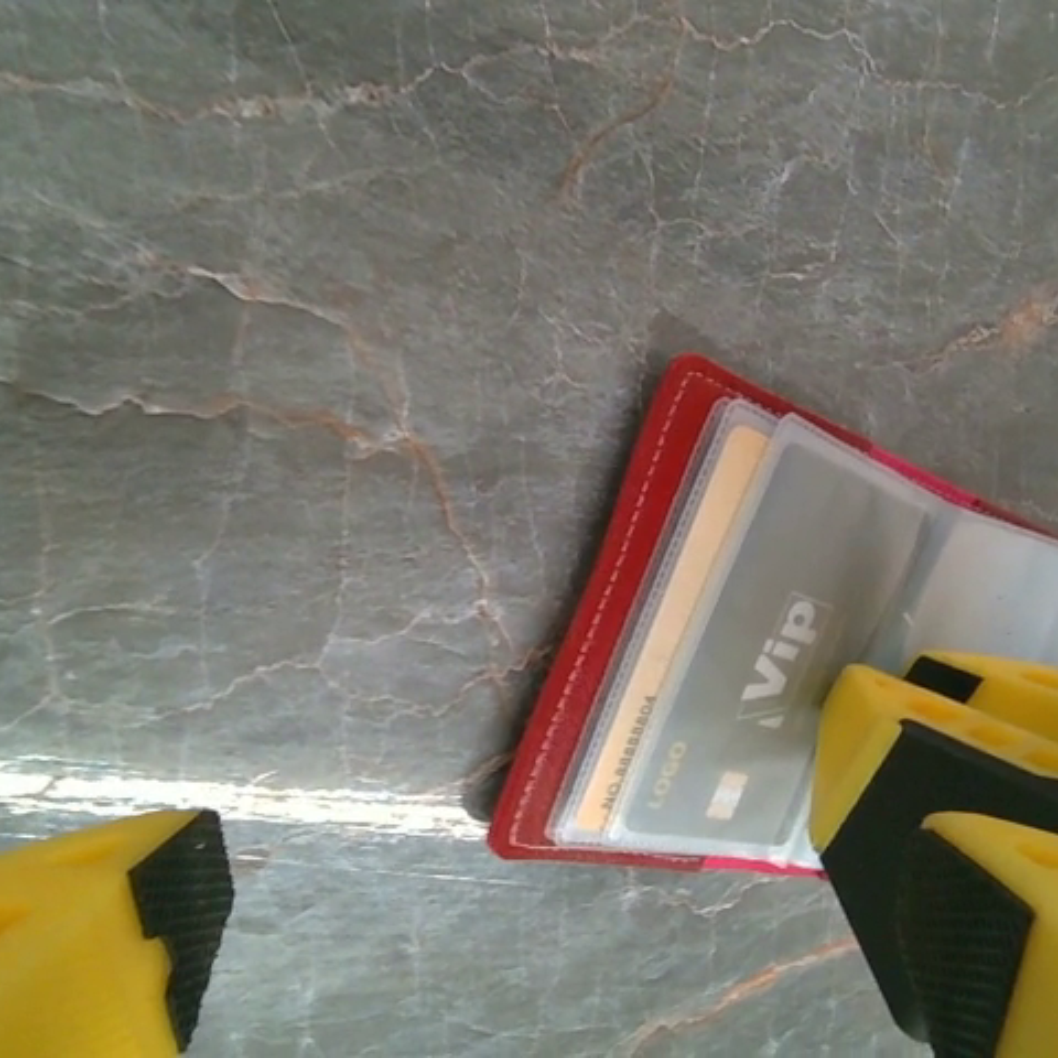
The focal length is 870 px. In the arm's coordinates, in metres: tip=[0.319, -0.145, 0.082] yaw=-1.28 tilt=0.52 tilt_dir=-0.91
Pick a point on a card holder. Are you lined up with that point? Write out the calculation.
Card holder: pixel (620, 598)
Going straight down, the gripper lands at: (378, 632)
Gap right in the picture ≈ 0.045 m
Gap up in the picture ≈ 0.001 m
Picture right, in the arm's axes = (cos(yaw), sin(yaw)) = (cos(-1.28), sin(-1.28)) = (0.287, -0.958)
Picture up, in the arm's axes = (-sin(yaw), cos(yaw)) = (0.958, 0.287)
Move = gap right × picture right + gap up × picture up = 0.045 × (0.287, -0.958) + 0.001 × (0.958, 0.287) = (0.014, -0.043) m
Target = tip + move = (0.319, -0.145) + (0.014, -0.043) = (0.333, -0.188) m
Length of the move = √(0.014² + (-0.043)²) = 0.045 m
Lined up (within 0.02 m)? 0.045 ≥ 0.02, so no
